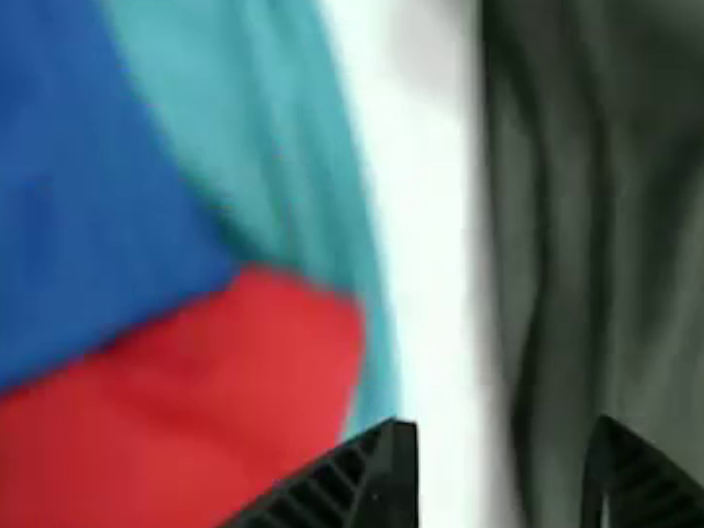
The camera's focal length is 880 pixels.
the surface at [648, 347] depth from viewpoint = 18 cm
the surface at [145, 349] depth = 17 cm
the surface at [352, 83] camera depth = 19 cm
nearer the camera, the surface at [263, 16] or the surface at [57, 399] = the surface at [57, 399]
